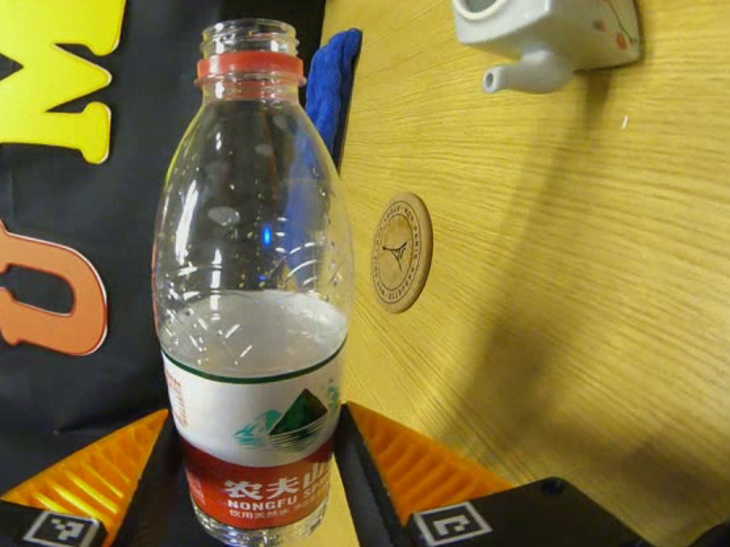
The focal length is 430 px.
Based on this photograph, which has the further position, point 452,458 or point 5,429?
point 5,429

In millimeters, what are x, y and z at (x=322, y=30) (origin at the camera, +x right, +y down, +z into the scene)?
(-44, -418, 541)

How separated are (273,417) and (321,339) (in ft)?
0.090

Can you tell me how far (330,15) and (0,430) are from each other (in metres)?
1.148

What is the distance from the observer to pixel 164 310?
9.9 centimetres

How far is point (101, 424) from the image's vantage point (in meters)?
0.722

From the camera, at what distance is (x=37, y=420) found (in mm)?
669

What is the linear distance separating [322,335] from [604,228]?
0.353 feet

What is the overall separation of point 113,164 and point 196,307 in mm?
585

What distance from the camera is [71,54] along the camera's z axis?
1.414 ft

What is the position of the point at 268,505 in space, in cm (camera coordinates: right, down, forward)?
(-2.6, 8.8, 11.6)

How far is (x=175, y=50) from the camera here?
1.578 feet

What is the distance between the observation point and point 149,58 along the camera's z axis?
18.68 inches

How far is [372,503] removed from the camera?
9.2cm

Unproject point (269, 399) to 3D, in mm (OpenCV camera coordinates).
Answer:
(-23, 37, 102)

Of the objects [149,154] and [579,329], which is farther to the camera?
[149,154]

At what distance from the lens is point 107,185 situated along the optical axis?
0.543 meters

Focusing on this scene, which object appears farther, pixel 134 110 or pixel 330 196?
pixel 134 110

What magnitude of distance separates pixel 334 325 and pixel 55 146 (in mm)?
648

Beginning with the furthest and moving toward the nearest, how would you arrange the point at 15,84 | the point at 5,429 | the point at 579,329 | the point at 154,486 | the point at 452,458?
the point at 5,429, the point at 15,84, the point at 579,329, the point at 452,458, the point at 154,486

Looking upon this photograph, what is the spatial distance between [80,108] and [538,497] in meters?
0.699

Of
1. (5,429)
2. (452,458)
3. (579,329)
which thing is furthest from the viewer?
(5,429)

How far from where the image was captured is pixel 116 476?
8.5 centimetres
